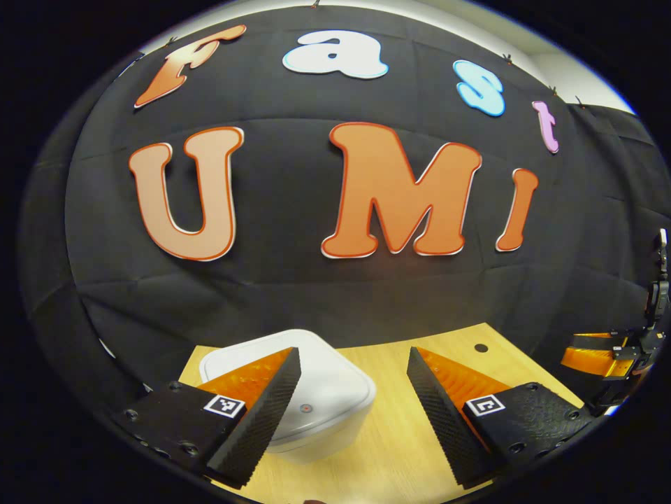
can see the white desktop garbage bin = yes
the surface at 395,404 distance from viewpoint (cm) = 45.5
